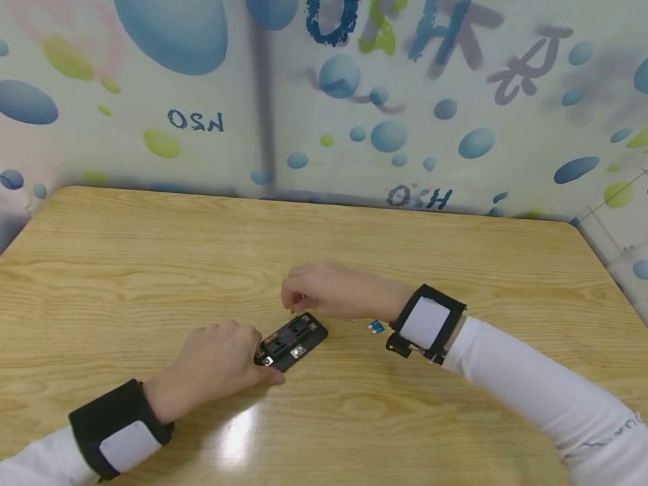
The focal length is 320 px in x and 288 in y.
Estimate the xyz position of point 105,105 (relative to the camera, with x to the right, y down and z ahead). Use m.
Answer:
(-0.311, -0.218, 0.474)

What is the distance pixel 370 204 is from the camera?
648 mm

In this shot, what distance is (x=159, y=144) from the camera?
52.5 cm

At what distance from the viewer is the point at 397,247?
562 millimetres

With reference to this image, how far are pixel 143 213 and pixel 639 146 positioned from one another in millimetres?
830

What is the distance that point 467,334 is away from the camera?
29.7 centimetres

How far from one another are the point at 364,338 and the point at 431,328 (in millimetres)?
163

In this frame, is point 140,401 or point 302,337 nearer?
point 140,401

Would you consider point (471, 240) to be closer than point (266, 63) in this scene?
No

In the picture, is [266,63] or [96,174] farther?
[96,174]

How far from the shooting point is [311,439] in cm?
36.3

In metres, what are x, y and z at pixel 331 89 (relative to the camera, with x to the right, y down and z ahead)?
(0.012, -0.248, 0.467)

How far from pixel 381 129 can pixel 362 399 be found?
1.446 ft

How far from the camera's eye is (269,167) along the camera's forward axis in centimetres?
55.9

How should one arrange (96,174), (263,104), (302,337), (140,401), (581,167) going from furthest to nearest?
(96,174), (581,167), (263,104), (302,337), (140,401)

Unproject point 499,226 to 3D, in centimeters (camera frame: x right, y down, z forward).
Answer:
(35.2, -3.7, 62.6)

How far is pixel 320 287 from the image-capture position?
0.343m

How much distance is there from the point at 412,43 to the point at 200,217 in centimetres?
43.5

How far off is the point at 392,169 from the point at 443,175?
96 millimetres

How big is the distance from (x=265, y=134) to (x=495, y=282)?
465mm

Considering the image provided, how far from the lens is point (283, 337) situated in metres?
0.411

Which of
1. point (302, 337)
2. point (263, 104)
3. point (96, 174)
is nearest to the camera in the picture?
point (302, 337)

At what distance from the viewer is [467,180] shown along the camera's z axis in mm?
591
